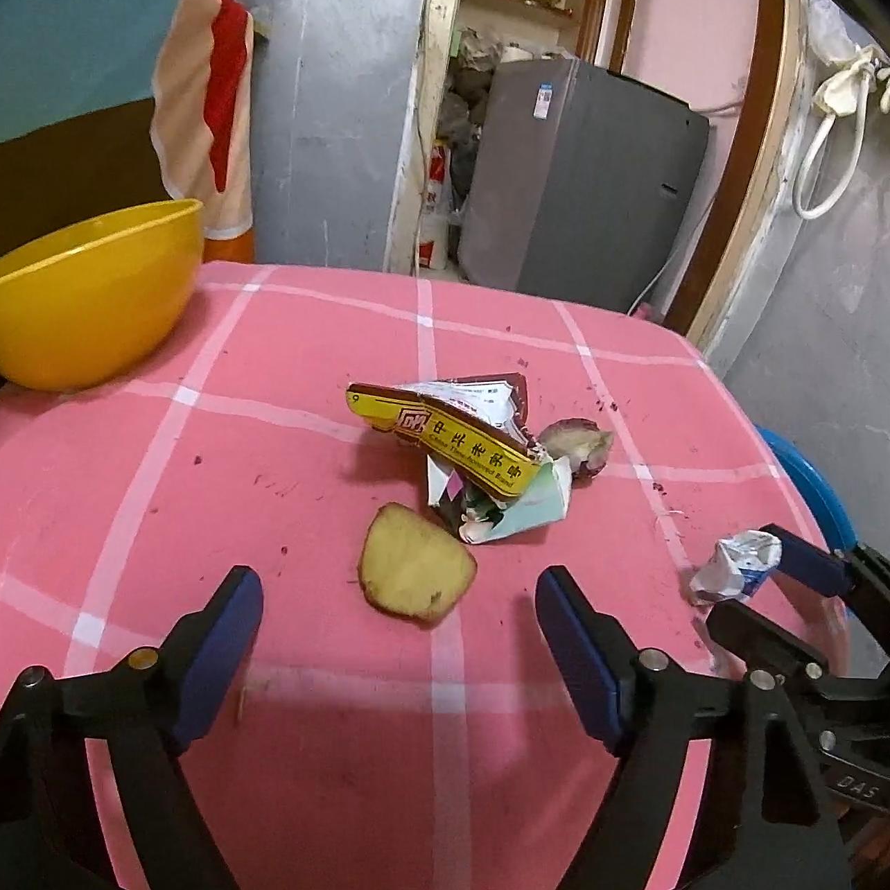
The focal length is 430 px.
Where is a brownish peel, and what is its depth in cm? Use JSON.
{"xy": [578, 443], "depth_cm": 16.3}
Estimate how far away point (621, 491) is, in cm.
17.1
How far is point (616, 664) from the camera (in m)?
0.070
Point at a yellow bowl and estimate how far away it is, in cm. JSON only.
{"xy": [80, 297], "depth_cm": 11.7}
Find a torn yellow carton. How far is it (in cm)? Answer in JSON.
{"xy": [461, 443], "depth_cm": 13.4}
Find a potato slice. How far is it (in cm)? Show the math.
Position in the image: (416, 571)
Edge pixels: (363, 541), (462, 597)
Size in pixels = sqrt((462 - 363)^2 + (597 - 541)^2) = 114 px
Physical size ≈ 3.4 cm
Depth = focal length * physical size / size in pixels = 430 * 3.4 / 114 = 12.8 cm
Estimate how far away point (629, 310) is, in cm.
105.2
